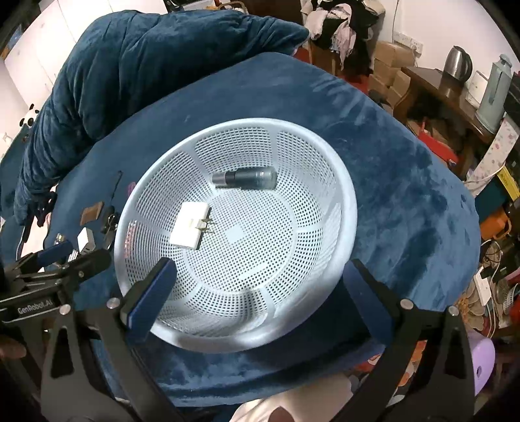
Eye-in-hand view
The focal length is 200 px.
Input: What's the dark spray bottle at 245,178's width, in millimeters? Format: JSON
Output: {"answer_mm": 31}
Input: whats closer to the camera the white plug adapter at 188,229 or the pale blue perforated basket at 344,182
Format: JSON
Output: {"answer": "pale blue perforated basket"}
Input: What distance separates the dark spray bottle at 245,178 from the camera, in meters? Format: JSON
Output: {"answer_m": 0.26}
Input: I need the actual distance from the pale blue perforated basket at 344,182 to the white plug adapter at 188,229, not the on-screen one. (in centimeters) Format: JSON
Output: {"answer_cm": 19}
